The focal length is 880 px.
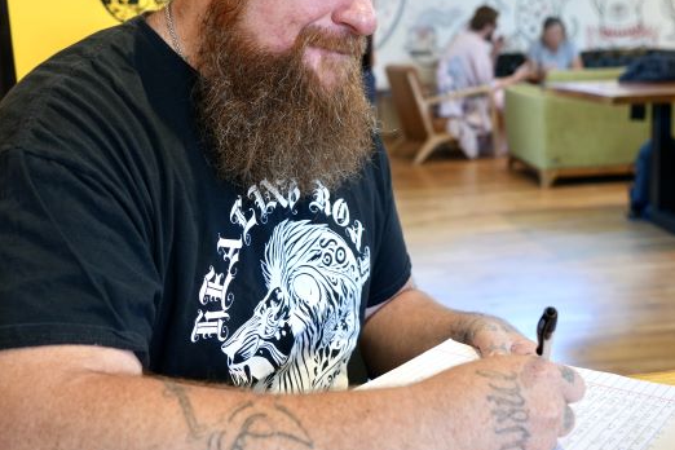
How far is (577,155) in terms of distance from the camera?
627 cm

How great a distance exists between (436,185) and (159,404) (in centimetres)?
582

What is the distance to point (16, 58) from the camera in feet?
6.25

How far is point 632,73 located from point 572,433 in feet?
13.5

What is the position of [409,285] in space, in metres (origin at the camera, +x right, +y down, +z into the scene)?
(0.12, 0.10, 1.43)

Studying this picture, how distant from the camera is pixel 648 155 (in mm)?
5217

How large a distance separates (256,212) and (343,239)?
15cm

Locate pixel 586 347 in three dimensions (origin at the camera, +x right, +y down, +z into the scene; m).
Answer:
(0.91, 0.44, 3.18)

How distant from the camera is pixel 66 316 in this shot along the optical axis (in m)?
0.78

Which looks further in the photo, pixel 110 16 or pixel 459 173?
pixel 459 173

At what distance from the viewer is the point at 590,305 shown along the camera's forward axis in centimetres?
364

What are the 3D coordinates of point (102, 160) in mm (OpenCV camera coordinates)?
(-238, -65, 899)

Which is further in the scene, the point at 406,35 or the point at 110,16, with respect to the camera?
the point at 406,35

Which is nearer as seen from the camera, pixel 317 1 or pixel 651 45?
pixel 317 1

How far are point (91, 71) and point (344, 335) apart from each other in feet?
1.57

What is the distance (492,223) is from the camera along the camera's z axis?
205 inches

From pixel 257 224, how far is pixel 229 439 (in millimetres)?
383

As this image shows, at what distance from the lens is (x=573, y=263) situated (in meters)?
4.28

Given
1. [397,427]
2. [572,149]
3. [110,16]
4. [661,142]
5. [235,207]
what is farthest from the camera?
[572,149]

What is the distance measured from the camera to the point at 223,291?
105 cm

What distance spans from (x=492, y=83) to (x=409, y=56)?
4.14ft

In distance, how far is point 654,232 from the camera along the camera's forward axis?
15.9 feet

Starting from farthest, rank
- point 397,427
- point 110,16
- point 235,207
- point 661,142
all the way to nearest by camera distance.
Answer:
point 661,142 > point 110,16 > point 235,207 > point 397,427
